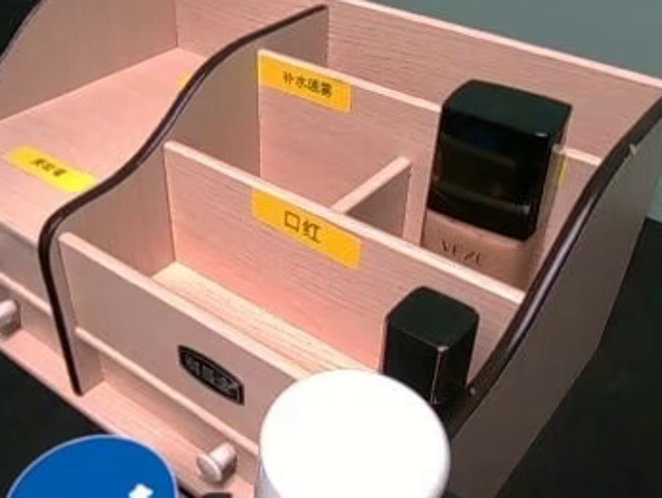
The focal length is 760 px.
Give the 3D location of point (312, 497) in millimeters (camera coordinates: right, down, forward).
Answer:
(-3, 41, 122)

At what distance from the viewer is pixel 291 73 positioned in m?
0.324

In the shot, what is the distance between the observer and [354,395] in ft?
0.456

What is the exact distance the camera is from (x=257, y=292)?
0.310m

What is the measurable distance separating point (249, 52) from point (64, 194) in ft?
0.325

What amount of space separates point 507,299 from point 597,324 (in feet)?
0.391

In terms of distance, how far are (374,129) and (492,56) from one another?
6.1 cm

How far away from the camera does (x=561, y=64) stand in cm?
30.7

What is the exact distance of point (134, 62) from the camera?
16.40 inches

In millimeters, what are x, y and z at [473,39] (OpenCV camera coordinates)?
(60, -88, 325)

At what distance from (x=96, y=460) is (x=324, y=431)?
0.133 m

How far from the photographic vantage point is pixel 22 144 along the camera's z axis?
0.342 metres

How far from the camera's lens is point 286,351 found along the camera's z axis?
29.6 centimetres

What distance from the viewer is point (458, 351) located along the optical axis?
0.196m

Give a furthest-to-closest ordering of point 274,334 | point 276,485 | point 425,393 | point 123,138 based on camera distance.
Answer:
point 123,138 → point 274,334 → point 425,393 → point 276,485

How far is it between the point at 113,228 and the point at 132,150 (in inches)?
2.26

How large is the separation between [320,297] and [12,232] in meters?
0.124

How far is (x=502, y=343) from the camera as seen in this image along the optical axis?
21.9 cm

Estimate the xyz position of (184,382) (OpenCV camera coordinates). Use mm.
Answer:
(-53, 48, 268)

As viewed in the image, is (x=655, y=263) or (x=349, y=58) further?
(x=655, y=263)

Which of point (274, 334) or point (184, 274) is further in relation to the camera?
point (184, 274)

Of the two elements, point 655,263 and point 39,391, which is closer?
point 39,391

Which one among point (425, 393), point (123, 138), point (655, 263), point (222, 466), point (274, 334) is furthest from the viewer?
point (655, 263)
